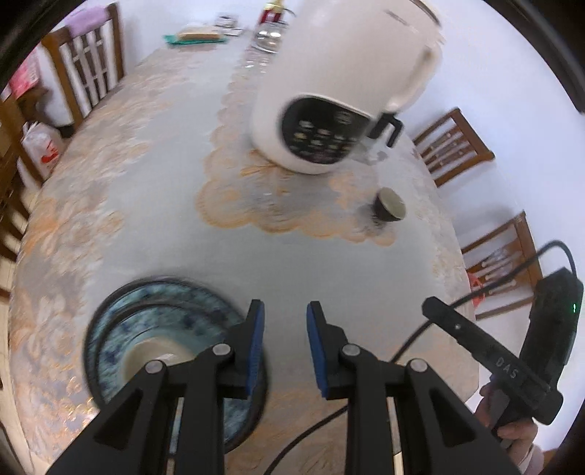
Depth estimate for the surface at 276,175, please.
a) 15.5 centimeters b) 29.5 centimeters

b) 29.5 centimeters

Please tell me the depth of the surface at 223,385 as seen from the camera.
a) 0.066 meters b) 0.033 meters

a) 0.066 meters

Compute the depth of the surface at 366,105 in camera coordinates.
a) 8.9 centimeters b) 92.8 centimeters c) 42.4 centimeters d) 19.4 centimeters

d) 19.4 centimeters

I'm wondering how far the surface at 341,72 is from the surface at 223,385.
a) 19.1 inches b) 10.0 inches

b) 10.0 inches

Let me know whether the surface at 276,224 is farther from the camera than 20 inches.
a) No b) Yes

a) No

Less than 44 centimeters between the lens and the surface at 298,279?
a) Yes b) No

a) Yes

